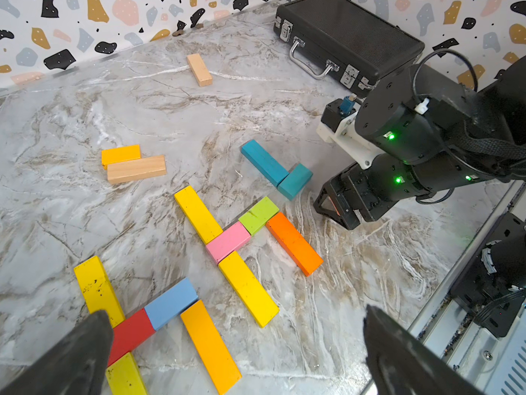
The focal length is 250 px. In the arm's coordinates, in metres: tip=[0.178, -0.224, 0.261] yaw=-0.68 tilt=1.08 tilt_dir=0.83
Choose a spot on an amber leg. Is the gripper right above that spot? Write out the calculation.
Amber leg: pixel (209, 345)
Where the gripper would land: (216, 352)
Error right in the picture ≈ -0.007 m
Error up in the picture ≈ 0.006 m
Picture right, in the arm's axes = (cos(yaw), sin(yaw)) = (cos(-0.68), sin(-0.68)) = (0.778, -0.629)
Picture up, in the arm's axes = (-sin(yaw), cos(yaw)) = (0.629, 0.778)
Move = error right * picture right + error up * picture up = -0.007 * (0.778, -0.629) + 0.006 * (0.629, 0.778) = (-0.002, 0.009) m
Goal = tip + move = (0.178, -0.224) + (-0.002, 0.009) = (0.176, -0.215) m
Length of the move = sqrt((-0.002)^2 + 0.009^2) = 0.009 m
Lined up (within 0.02 m)? 0.009 < 0.02, so yes
